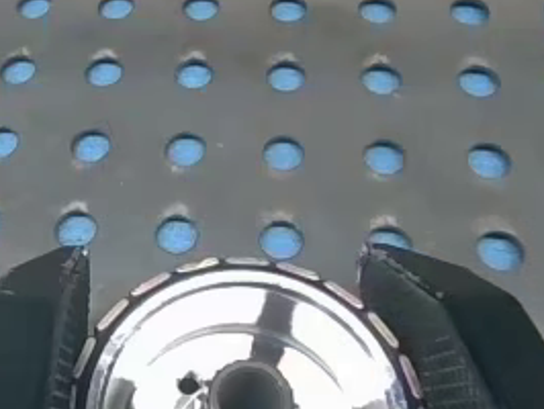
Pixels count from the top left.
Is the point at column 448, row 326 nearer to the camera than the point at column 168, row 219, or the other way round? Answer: The point at column 448, row 326
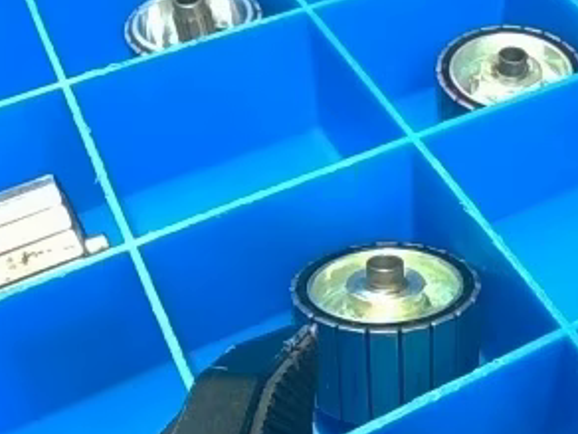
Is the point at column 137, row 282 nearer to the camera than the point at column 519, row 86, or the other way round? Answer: The point at column 137, row 282
